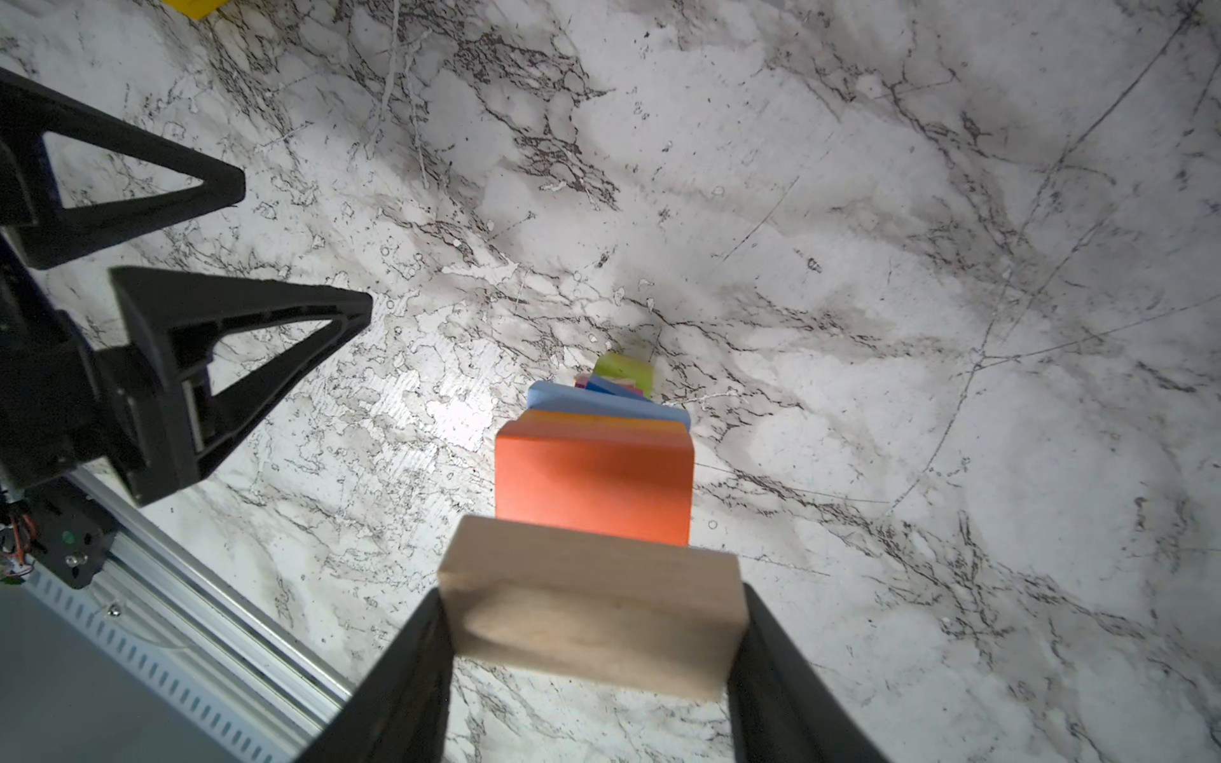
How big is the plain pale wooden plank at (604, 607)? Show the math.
Actual size: about 5.8 cm
Edges: (438, 579), (744, 631)
Size in the image = sqrt((744 - 438)^2 + (631 - 579)^2) = 310 px
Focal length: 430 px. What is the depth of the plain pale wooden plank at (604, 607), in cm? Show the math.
Distance from the camera = focal length * actual size / size in the image = 430 * 5.8 / 310 = 8.0 cm
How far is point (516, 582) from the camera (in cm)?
8.1
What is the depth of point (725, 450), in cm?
25.7
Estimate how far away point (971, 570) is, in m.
0.247
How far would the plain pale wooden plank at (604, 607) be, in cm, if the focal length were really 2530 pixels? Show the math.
Distance from the camera = focal length * actual size / size in the image = 2530 * 5.8 / 310 = 47.3 cm
